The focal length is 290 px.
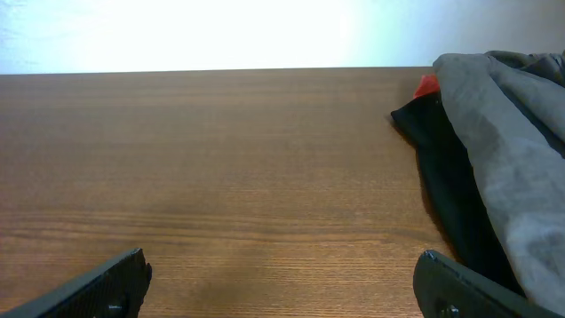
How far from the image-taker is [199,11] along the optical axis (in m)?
0.53

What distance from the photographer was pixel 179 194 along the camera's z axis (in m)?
0.33

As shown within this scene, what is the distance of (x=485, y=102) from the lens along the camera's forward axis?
312 millimetres

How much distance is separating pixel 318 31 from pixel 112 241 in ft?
1.60

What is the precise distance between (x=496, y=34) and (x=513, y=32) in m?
0.03

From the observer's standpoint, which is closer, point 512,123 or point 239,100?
point 512,123

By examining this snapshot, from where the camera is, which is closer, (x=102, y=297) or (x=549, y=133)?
(x=102, y=297)

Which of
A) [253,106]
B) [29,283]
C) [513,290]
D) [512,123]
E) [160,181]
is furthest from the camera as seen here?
[253,106]

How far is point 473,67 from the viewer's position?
0.37 meters

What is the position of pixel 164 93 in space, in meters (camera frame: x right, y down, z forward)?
(-0.215, -0.119, 0.521)

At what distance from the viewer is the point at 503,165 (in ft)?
0.85

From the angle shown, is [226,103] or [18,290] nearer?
[18,290]

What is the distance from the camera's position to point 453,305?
76 millimetres

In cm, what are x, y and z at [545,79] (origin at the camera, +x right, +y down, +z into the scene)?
(31.3, -9.5, 34.2)

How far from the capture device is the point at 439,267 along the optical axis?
0.270 feet

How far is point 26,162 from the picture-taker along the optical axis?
37.8 centimetres

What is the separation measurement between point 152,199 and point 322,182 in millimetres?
194

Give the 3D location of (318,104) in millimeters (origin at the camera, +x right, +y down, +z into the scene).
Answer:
(59, -90, 478)

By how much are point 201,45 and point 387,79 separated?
371 millimetres

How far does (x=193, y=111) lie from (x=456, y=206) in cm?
39.0

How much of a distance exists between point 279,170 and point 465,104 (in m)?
0.23

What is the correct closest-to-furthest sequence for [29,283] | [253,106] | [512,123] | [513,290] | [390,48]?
1. [513,290]
2. [29,283]
3. [512,123]
4. [253,106]
5. [390,48]

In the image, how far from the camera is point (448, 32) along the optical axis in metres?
0.56
